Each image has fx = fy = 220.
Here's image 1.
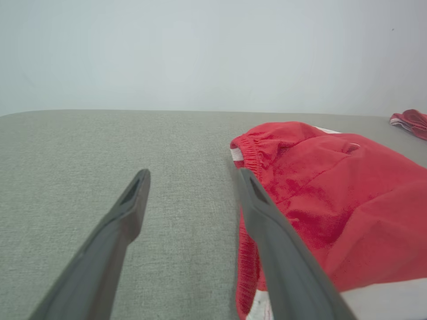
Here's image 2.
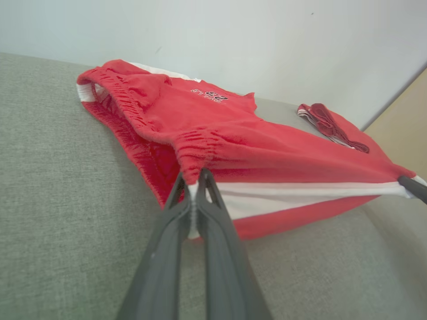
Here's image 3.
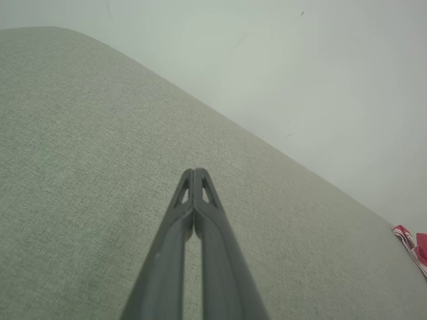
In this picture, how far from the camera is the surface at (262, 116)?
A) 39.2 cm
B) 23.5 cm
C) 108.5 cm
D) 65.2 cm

D) 65.2 cm

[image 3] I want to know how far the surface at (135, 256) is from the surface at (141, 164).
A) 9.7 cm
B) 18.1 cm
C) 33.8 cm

A) 9.7 cm

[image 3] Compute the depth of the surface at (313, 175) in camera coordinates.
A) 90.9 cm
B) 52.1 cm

B) 52.1 cm

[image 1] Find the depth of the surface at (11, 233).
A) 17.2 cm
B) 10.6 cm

A) 17.2 cm

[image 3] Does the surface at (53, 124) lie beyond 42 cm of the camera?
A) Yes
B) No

B) No

